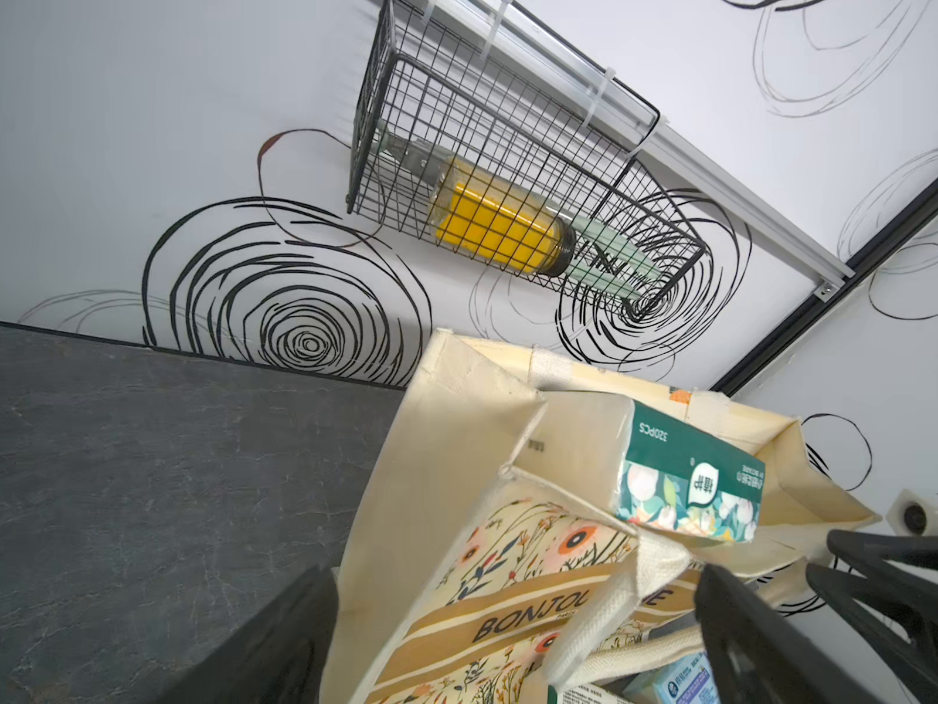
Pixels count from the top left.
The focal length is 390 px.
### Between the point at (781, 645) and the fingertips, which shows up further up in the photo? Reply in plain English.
The fingertips are further up in the photo.

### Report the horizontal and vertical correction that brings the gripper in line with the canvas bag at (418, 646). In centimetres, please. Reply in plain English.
Shift 6.1 centimeters to the left and 16.7 centimeters down.

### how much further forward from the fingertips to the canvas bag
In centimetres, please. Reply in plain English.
Still 7.7 centimeters.

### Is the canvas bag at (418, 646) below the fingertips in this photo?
Yes.

